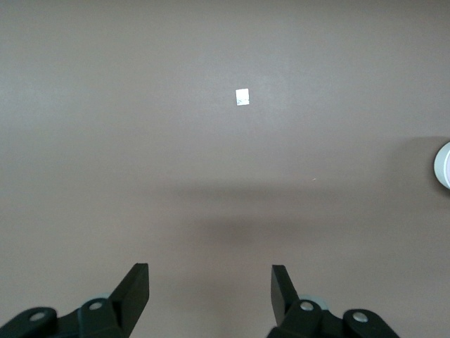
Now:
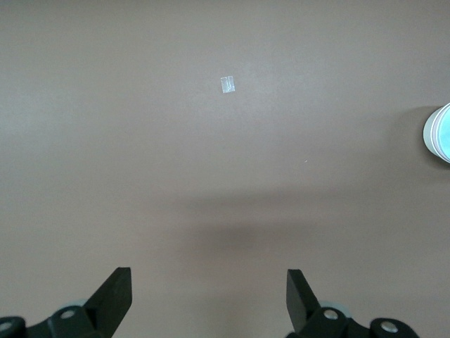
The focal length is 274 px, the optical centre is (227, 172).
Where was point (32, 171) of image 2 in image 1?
[38, 167]
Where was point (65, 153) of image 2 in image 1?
[72, 152]
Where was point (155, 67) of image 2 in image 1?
[171, 73]
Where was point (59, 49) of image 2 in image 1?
[75, 47]
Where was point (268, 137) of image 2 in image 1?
[279, 153]
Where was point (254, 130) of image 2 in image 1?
[265, 145]
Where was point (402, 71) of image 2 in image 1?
[418, 98]
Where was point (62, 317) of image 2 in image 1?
on the gripper
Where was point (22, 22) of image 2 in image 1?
[39, 17]
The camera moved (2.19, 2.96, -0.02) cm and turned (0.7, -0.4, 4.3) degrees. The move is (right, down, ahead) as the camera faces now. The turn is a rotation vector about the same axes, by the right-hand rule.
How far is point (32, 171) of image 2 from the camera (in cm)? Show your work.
Same point in image 1: (38, 167)
Lens distortion: small
Without the rotation = (38, 167) rotated by (-0.7, 0.4, -4.3) degrees = (41, 184)
Shift in y = 184 - 171 = 13 px
Pixels from centre = 184 - 172 = 12 px
Depth = (focal length · move down - pixels from centre · move ahead) / shift = (274 · 2.96 - 12 · (-0.02)) / 13 = (811.04 - (-0.24)) / 13 = 811.28 / 13 = 62.4 cm
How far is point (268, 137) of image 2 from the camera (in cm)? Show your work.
Same point in image 1: (279, 153)
Lens distortion: small
Without the rotation = (279, 153) rotated by (-0.7, 0.4, -4.3) degrees = (279, 152)
Shift in y = 152 - 137 = 15 px
Pixels from centre = 152 - 172 = -20 px
Depth = (focal length · move down - pixels from centre · move ahead) / shift = (274 · 2.96 - (-20) · (-0.02)) / 15 = (811.04 - 0.4) / 15 = 810.64 / 15 = 54.0 cm
